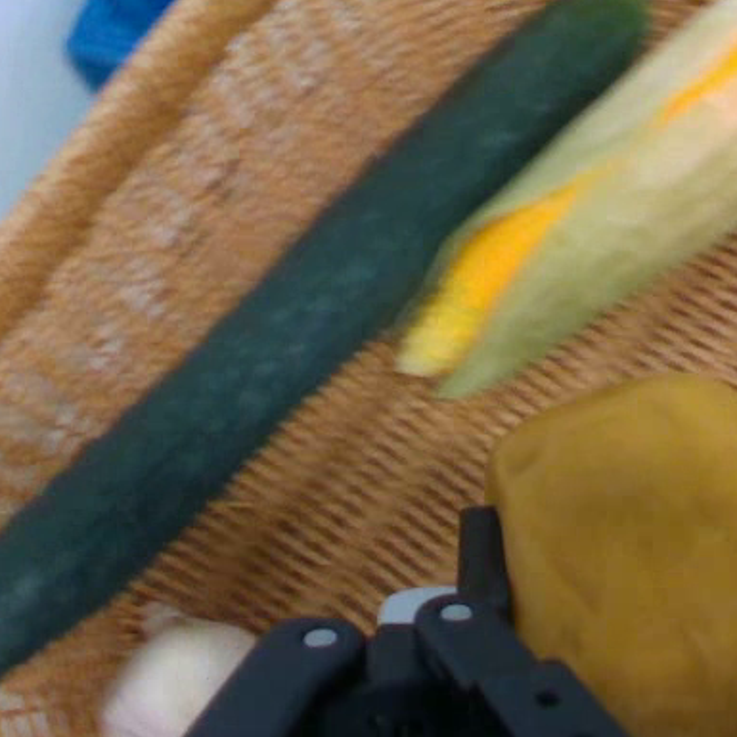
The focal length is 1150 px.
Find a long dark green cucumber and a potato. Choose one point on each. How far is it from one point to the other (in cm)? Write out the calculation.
Long dark green cucumber: pixel (224, 416), depth ≈ 31.5 cm
Potato: pixel (663, 552), depth ≈ 16.3 cm
Difference across the image ≈ 9.4 cm
Depth difference = 31.5 − 16.3 = 15.2 cm
Straight-line distance = √(difference across the image² + depth difference²) = √(9.4² + 15.2²) = 17.9 cm
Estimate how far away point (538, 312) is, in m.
0.329
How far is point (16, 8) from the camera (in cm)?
50.6
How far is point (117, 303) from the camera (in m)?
0.367
